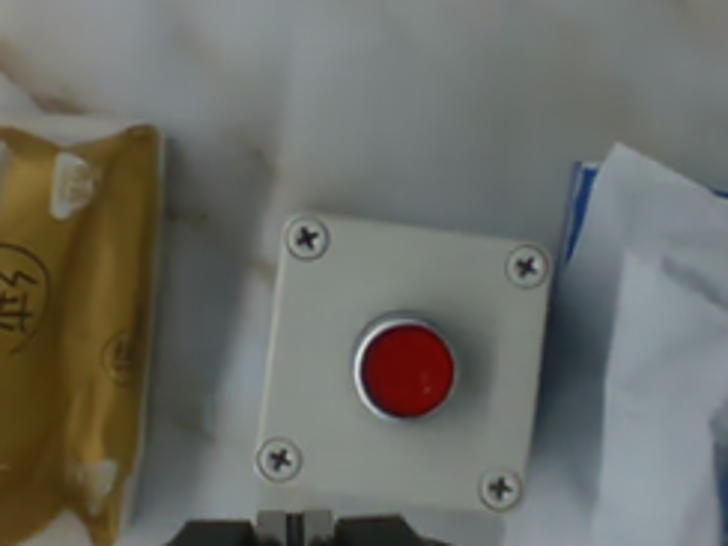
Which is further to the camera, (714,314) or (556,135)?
(556,135)

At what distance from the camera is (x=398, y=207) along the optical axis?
0.448 m

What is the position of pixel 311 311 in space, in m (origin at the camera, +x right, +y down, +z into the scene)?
(-0.014, 0.010, 0.365)

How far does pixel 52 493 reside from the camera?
0.413 m

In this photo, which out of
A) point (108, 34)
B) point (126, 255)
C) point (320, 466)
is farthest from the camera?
point (108, 34)

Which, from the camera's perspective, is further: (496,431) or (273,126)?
(273,126)

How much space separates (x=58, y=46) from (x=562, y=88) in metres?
0.168

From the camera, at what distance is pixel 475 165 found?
17.66 inches

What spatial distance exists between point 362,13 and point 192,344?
12.4 centimetres

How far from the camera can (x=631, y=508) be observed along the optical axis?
15.63 inches

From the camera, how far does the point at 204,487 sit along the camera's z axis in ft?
1.477

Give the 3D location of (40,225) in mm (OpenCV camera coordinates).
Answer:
(-91, -13, 378)

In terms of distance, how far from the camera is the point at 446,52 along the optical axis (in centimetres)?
44.6

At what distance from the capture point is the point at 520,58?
0.447 meters

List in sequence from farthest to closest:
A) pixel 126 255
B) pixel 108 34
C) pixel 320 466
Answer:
pixel 108 34 → pixel 126 255 → pixel 320 466

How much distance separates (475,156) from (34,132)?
145mm

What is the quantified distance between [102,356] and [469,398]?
113 millimetres

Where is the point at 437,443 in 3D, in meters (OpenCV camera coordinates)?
(0.020, 0.046, 0.368)

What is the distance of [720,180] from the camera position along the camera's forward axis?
453mm

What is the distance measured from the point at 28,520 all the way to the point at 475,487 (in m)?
0.135

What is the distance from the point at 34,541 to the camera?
0.442m

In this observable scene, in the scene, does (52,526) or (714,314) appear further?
(52,526)

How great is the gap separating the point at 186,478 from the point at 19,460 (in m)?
0.067
